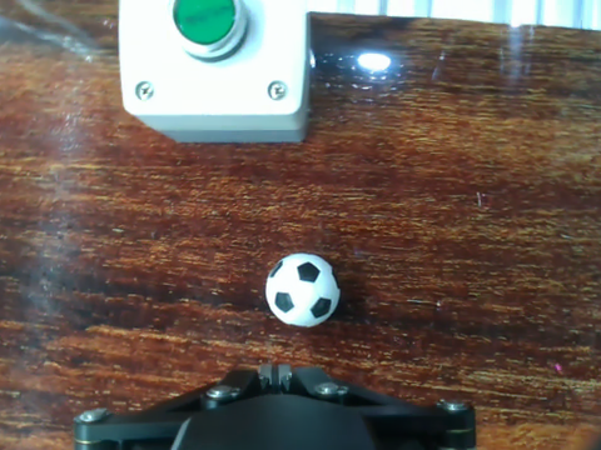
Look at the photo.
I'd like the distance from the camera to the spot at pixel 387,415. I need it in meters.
0.121 meters
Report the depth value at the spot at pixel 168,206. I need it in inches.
11.7 inches
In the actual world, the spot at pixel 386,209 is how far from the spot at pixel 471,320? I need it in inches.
2.8 inches
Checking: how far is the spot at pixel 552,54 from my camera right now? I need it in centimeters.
29.0 centimeters
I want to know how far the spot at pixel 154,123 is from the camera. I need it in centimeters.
23.9 centimeters
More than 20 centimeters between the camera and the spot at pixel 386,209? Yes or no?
Yes
